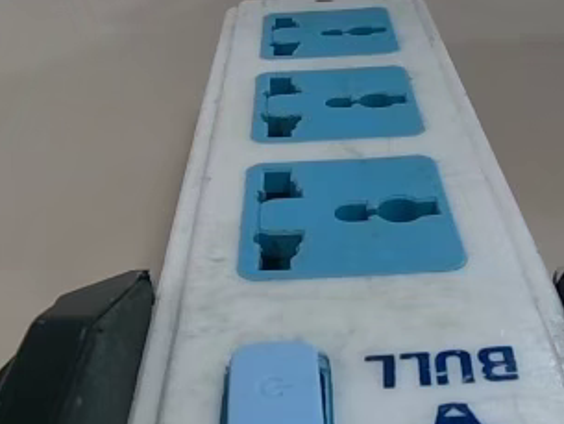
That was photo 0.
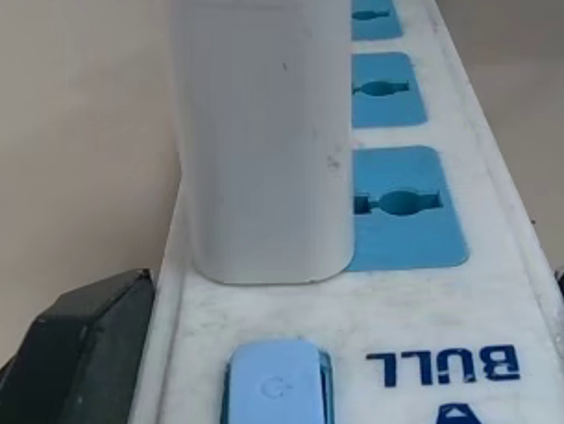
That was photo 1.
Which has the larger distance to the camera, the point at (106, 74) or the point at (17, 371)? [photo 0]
the point at (106, 74)

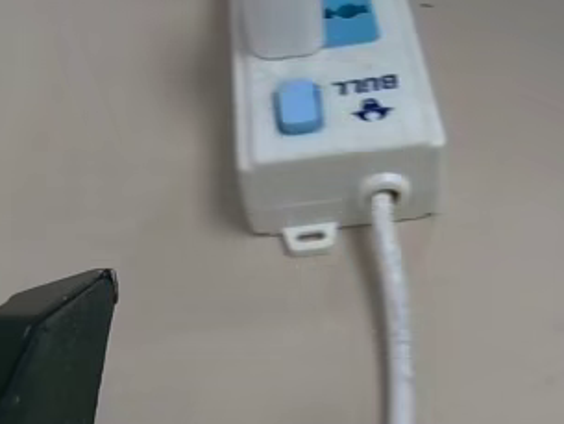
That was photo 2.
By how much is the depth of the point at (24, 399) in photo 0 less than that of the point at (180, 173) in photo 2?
16.3 cm

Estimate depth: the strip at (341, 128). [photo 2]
20.4 cm

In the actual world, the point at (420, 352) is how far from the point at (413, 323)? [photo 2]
0.9 cm

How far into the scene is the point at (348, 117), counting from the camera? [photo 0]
15.0 cm

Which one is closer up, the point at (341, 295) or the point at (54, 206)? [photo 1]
the point at (341, 295)

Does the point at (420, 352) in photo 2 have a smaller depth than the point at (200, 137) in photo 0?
no

